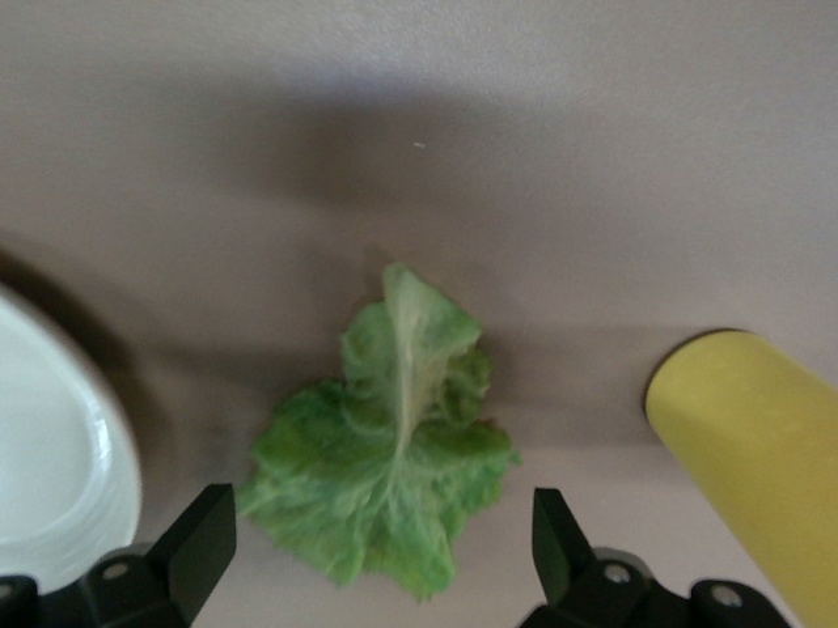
When pixel columns are numbered from the left, which object has the smaller column index, the yellow cylinder at pixel 758,457 or the lettuce leaf?
The lettuce leaf

Which sideways error, left or right from the camera's view, does the yellow cylinder at pixel 758,457 have when the gripper is the reference?
Right

